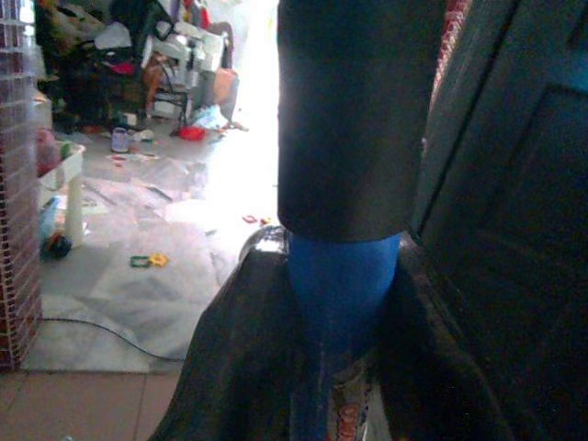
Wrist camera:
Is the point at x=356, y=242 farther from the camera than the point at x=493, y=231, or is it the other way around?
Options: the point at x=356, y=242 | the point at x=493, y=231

the point at x=493, y=231

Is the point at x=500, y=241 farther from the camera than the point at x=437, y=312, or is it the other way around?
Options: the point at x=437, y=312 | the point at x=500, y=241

the point at x=500, y=241

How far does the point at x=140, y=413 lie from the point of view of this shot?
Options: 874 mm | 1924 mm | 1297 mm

874 mm

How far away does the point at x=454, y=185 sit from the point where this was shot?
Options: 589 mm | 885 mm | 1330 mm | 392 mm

885 mm

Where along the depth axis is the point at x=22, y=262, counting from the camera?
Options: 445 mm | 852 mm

852 mm

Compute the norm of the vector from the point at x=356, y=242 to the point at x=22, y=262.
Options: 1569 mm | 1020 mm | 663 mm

1020 mm

